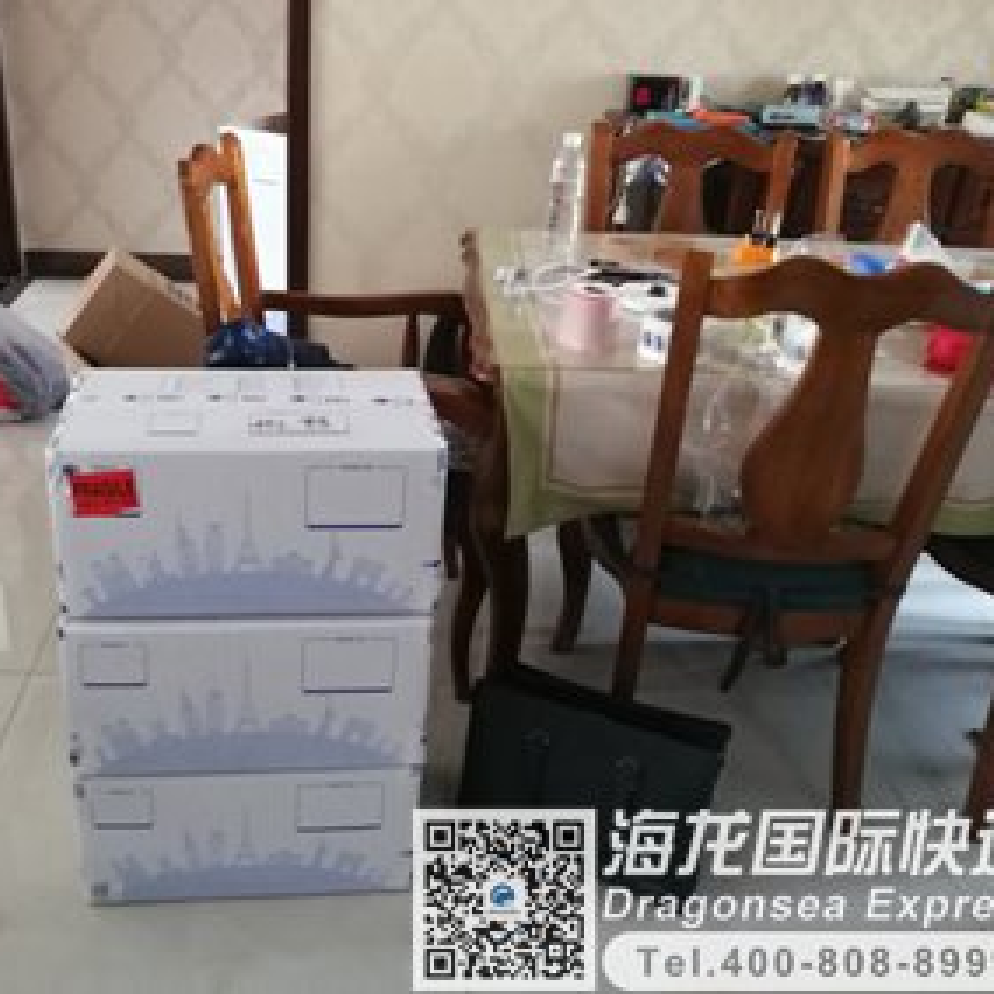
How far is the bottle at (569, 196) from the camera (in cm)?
216.5
